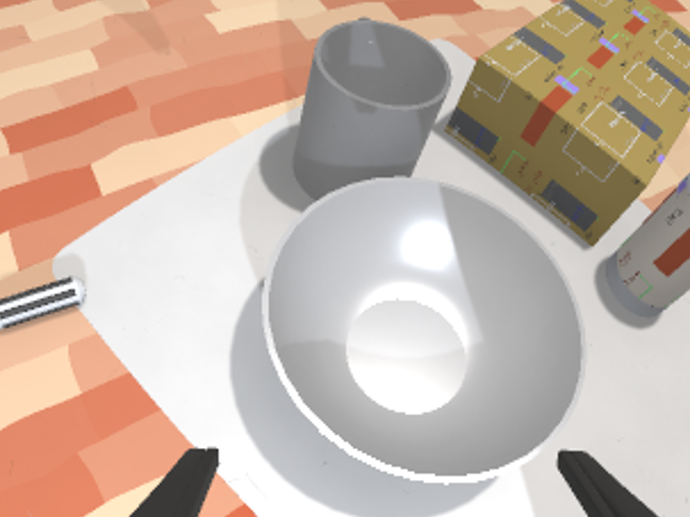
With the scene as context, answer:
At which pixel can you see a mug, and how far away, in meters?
[360, 126], 0.326 meters

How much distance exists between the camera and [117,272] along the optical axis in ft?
1.10

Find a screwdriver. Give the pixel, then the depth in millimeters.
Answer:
(17,308), 297 millimeters

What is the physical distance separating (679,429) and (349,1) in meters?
0.43

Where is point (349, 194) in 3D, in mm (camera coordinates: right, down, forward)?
(2, -34, 330)

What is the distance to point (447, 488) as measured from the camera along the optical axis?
306 millimetres

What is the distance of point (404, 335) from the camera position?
34.5 centimetres

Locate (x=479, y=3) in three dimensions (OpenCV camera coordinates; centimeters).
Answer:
(12.6, -24.7, 55.8)

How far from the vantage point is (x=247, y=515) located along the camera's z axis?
280mm

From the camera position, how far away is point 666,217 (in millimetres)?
344

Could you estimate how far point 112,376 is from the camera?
0.30 m

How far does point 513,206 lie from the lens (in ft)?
1.38

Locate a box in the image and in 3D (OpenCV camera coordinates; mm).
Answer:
[586,103], at (158, -105, 386)

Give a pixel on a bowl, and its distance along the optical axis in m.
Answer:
(424,329), 0.350 m

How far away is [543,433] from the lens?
0.28 metres
